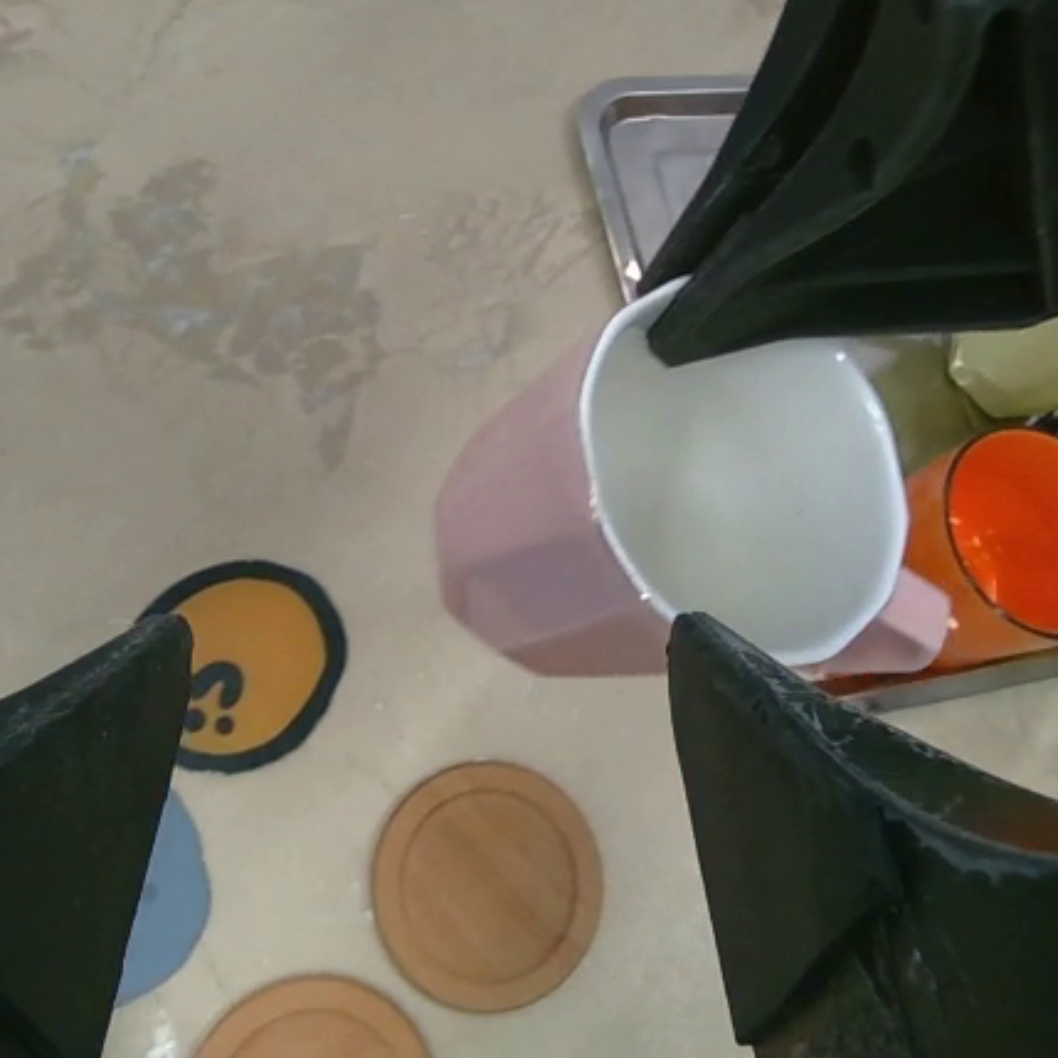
The Euclidean distance from the blue-grey coaster near (176, 898) to the tan-orange coaster near (487, 859) measures 12 cm.
From the lens, the tan-orange coaster near (487, 859) is about 37 cm away.
The real-world width of the tan-orange coaster near (487, 859) is close to 9 cm.
The scene depth at the blue-grey coaster near (176, 898) is 35 cm.
